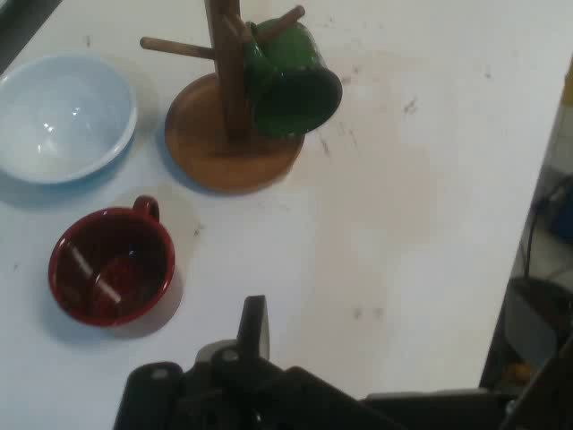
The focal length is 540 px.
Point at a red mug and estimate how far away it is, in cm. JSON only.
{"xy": [111, 267], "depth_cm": 51.8}
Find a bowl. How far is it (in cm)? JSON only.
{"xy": [62, 117], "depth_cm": 57.1}
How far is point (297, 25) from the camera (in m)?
0.501
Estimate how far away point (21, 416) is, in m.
0.473
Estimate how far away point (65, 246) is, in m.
0.449
